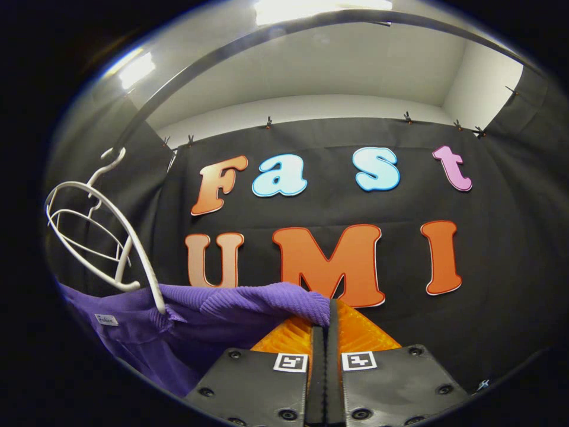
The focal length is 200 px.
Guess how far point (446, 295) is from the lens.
About 40.9 centimetres
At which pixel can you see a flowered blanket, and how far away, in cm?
Can't see any flowered blanket
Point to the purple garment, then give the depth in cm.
(226, 308), 12.8 centimetres
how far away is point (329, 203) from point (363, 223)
About 15.4 centimetres
